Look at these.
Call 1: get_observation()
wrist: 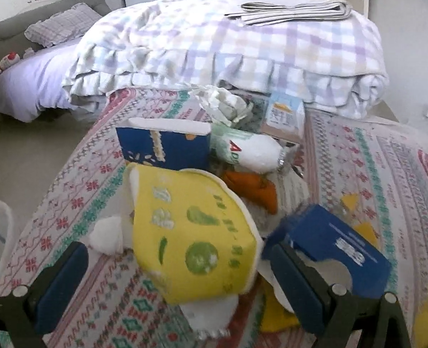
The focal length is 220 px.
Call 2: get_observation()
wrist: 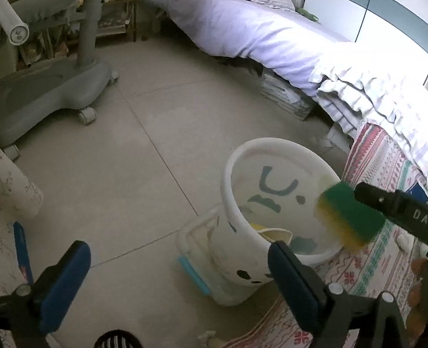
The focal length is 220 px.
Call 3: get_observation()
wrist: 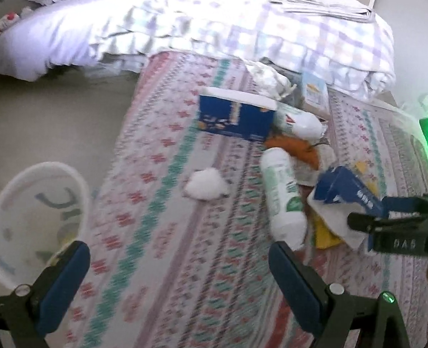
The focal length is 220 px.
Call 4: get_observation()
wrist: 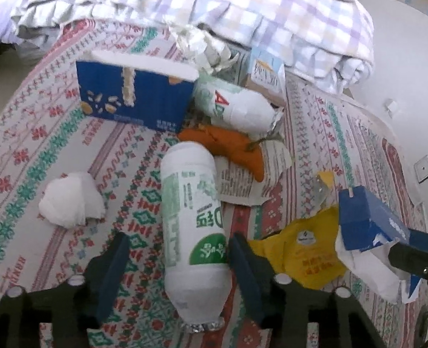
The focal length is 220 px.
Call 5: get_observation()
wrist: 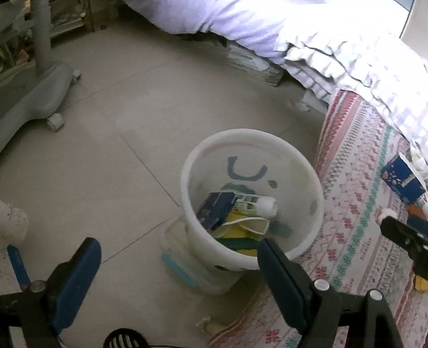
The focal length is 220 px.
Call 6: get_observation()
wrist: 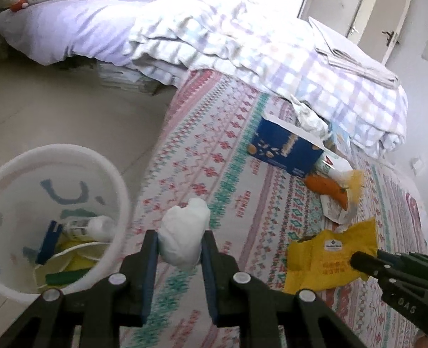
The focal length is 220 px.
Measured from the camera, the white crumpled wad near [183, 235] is 11.1 cm away.
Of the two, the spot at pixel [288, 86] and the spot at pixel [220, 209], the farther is the spot at pixel [288, 86].
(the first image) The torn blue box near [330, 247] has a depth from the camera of 13.1 cm.
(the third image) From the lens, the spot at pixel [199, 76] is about 35.7 cm away.
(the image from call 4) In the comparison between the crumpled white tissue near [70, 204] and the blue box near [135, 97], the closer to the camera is the crumpled white tissue.
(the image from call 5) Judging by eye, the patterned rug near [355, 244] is 23.1 cm from the camera.
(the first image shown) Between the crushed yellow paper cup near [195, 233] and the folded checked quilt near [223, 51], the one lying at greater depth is the folded checked quilt.
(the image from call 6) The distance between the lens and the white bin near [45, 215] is 25.0 cm.
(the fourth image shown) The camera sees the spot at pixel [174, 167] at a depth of 13.1 cm.
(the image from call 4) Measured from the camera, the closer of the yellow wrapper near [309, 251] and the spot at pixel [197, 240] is the spot at pixel [197, 240].
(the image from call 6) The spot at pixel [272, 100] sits 41.1 cm from the camera.
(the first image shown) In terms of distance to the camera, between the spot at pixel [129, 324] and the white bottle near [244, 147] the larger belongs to the white bottle near [244, 147].
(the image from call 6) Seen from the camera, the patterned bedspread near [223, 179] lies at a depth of 24.3 cm.
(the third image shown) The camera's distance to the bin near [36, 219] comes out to 27.6 cm.
